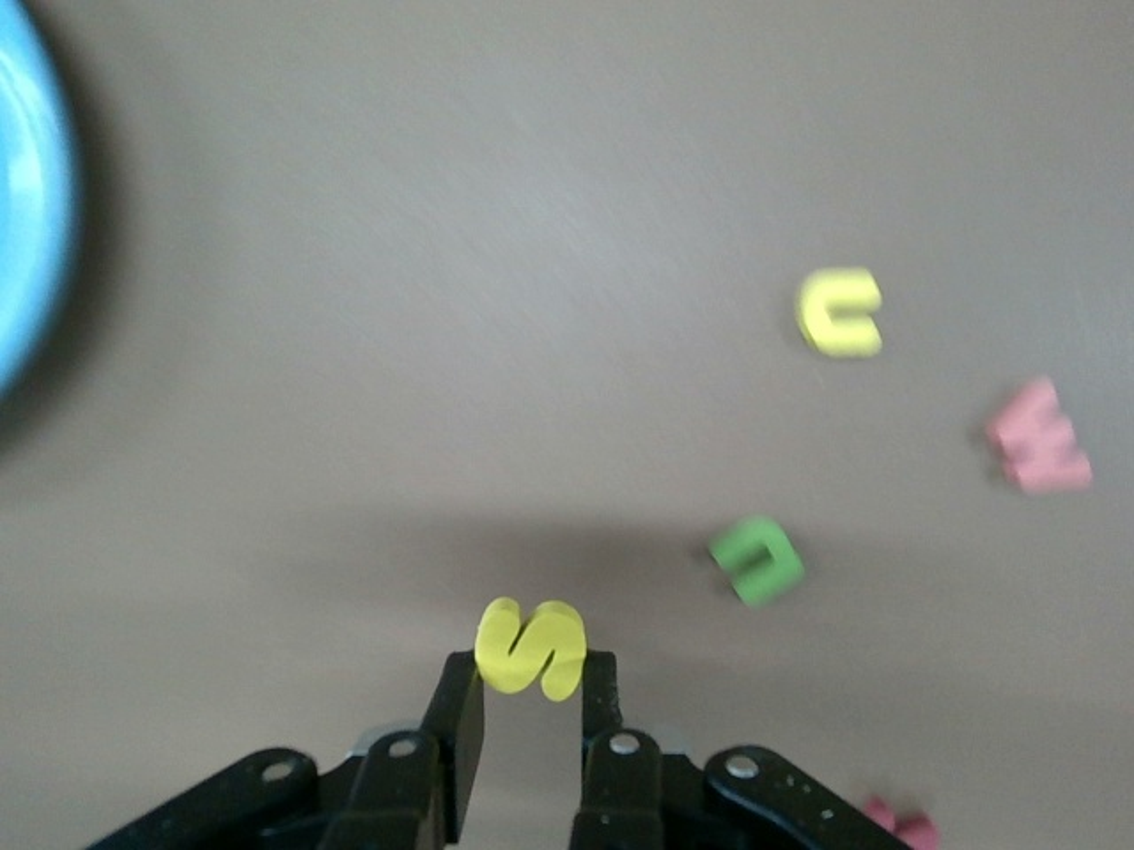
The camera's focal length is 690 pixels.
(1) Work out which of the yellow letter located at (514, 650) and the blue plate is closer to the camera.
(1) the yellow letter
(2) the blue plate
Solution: 1
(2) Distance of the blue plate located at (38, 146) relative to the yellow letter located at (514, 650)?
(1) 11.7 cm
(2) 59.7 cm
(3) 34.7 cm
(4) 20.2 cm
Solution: 4
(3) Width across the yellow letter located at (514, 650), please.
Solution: 2.4 cm
